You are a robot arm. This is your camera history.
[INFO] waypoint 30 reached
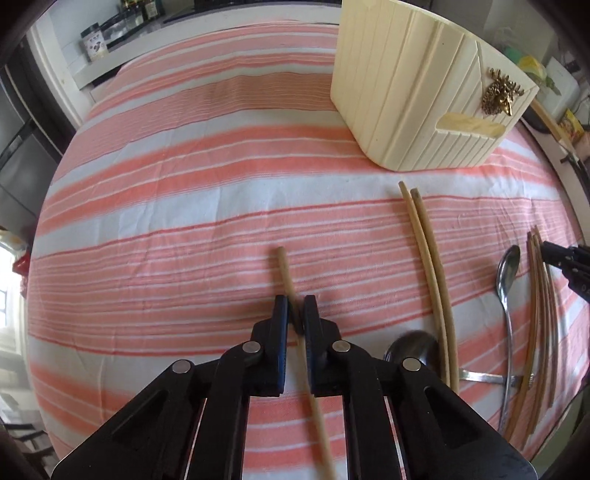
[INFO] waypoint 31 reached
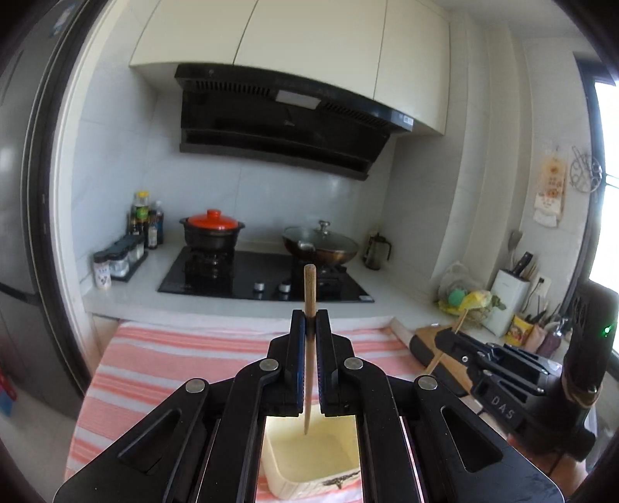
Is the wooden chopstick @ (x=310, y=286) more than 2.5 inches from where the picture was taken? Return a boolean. true
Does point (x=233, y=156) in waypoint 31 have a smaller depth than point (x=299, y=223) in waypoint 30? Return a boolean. false
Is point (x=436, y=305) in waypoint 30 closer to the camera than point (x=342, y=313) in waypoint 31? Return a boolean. true
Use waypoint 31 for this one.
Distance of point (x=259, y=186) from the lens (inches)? 43 inches
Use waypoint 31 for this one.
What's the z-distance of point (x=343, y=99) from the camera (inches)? 27 inches
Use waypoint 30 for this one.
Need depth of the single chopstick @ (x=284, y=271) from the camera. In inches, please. 5 inches
